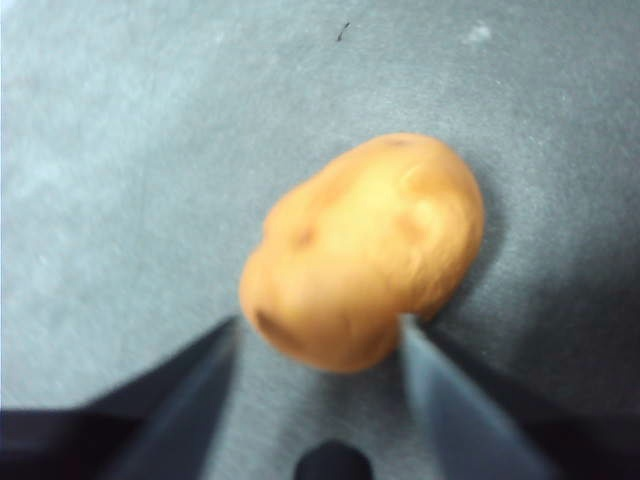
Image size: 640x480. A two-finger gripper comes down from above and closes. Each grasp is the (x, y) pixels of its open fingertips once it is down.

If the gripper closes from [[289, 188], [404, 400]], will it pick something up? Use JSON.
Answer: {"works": true}

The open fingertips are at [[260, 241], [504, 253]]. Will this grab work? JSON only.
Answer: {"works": true}

